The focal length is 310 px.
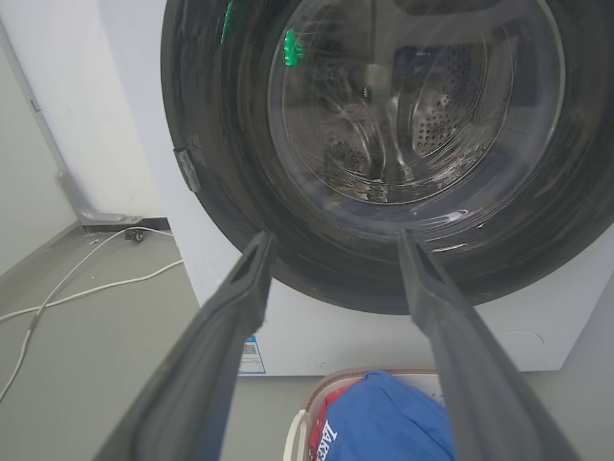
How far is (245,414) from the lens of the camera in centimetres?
57.8

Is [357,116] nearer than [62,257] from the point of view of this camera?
Yes

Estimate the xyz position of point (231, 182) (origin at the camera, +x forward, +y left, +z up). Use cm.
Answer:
(35.5, 8.2, 5.3)

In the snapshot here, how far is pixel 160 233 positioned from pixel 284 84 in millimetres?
915

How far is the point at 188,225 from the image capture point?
425mm

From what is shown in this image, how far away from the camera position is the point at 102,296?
92.3 cm

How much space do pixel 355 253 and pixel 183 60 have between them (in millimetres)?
273

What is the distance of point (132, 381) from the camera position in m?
0.674

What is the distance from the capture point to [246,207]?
0.369m

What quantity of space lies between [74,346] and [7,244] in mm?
401

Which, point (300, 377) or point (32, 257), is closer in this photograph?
point (300, 377)

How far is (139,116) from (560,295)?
0.598 meters

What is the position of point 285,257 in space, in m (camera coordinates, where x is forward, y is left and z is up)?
(0.392, 0.026, -0.032)

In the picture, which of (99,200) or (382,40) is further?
(99,200)

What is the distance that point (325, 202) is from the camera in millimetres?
410

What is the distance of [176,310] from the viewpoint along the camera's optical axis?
836 mm

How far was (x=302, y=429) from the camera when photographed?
401 millimetres

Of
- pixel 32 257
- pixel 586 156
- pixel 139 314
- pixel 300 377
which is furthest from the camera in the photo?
pixel 32 257

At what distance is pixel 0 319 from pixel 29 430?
1.370 ft

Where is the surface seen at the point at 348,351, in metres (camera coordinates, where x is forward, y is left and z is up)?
(0.530, -0.070, -0.204)

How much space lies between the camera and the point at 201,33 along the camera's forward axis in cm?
27.9

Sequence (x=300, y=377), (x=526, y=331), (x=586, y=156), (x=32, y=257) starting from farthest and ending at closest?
(x=32, y=257) > (x=300, y=377) > (x=526, y=331) > (x=586, y=156)

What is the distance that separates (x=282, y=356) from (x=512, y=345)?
0.387 meters
